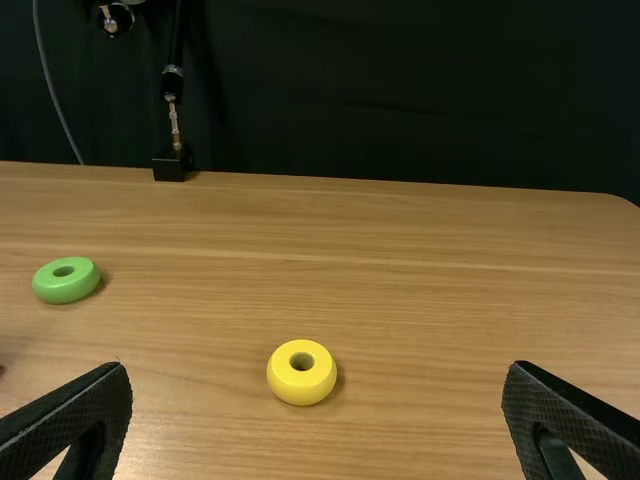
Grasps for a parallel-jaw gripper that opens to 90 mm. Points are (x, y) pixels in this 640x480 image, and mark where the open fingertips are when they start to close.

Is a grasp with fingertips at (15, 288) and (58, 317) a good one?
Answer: No

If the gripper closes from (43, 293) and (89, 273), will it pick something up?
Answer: No

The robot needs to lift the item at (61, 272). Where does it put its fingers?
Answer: [[21, 300], [111, 272]]

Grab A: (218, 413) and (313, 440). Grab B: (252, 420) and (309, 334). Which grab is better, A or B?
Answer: B

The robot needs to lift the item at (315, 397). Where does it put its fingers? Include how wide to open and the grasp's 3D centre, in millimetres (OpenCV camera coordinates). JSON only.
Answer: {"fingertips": [[252, 377], [351, 381]], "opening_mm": 70, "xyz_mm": [-8, 99, 277]}

